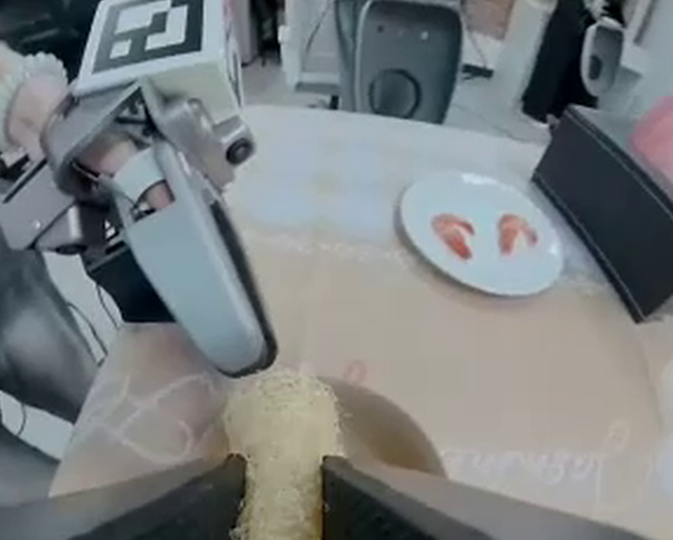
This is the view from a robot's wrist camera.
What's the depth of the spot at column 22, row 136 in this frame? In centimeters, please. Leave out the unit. 15.1
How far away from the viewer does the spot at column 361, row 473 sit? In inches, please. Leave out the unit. 3.9
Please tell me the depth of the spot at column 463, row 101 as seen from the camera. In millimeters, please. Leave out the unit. 2484
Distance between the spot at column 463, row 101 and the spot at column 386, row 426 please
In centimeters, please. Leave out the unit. 283.2
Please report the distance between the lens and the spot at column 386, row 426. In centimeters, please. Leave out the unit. 16.3
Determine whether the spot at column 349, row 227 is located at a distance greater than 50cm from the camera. nope
